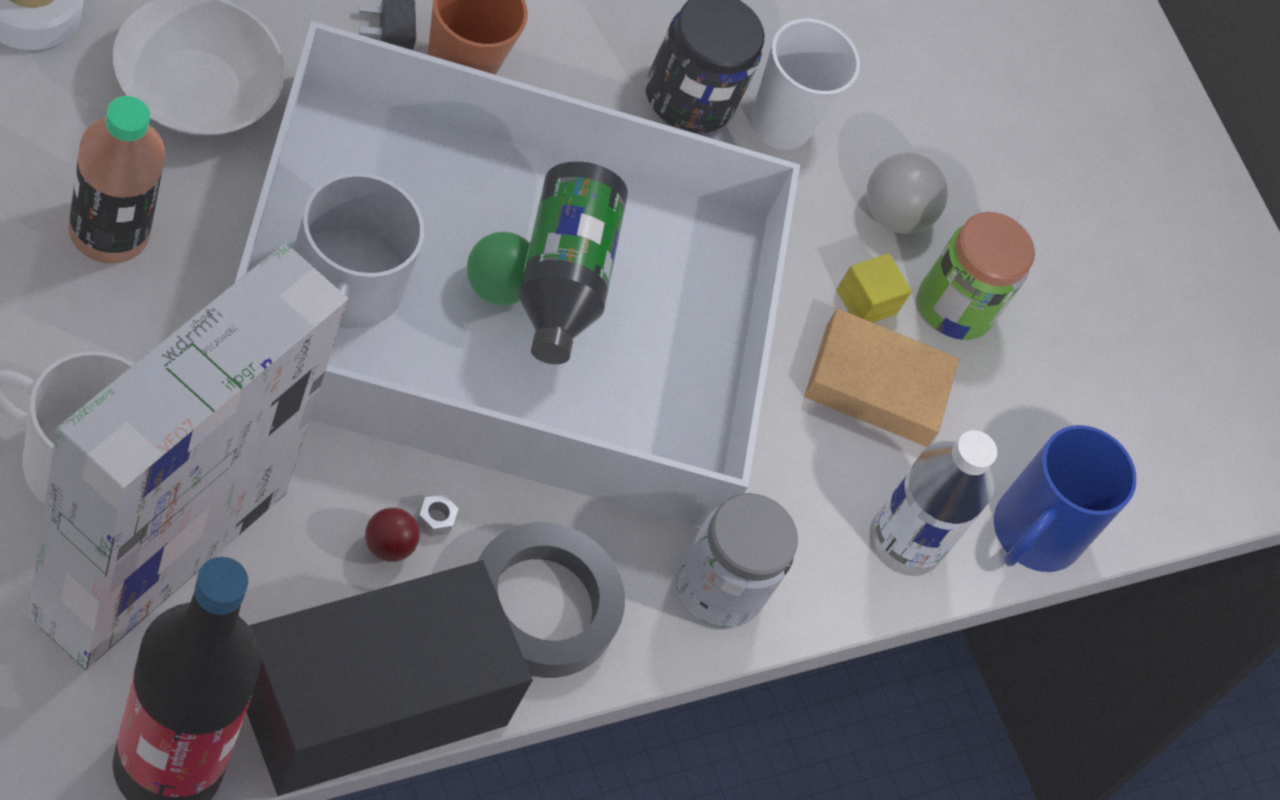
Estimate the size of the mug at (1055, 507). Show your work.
Actual span: about 13.0 cm
Endpoints: (1006, 565), (1116, 439)
Span in the image = sqrt((1116 - 1006)^2 + (565 - 439)^2) = 167 px
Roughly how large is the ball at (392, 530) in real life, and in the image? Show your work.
Actual span: about 3.9 cm
Endpoints: (392, 507), (392, 561)
Span in the image = 561 - 507 = 54 px
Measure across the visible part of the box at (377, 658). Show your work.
Actual span: about 12.0 cm
Endpoints: (358, 594), (407, 755)
Span in the image = sqrt((407 - 358)^2 + (755 - 594)^2) = 168 px
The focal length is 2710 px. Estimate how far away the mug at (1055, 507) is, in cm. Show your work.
Distance = focal length * actual span / span in the image = 2710 * 13.0 / 167 = 211.0 cm
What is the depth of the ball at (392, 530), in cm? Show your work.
Distance = focal length * actual span / span in the image = 2710 * 3.9 / 54 = 195.7 cm
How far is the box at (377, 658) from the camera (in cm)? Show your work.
Distance = focal length * actual span / span in the image = 2710 * 12.0 / 168 = 193.6 cm
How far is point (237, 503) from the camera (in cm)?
188.4
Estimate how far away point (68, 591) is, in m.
1.801
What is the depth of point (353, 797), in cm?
273.4
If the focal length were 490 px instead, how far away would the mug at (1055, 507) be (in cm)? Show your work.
Distance = focal length * actual span / span in the image = 490 * 13.0 / 167 = 38.1 cm
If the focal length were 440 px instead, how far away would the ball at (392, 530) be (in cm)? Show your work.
Distance = focal length * actual span / span in the image = 440 * 3.9 / 54 = 31.8 cm
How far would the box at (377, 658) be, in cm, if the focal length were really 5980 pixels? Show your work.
Distance = focal length * actual span / span in the image = 5980 * 12.0 / 168 = 427.1 cm
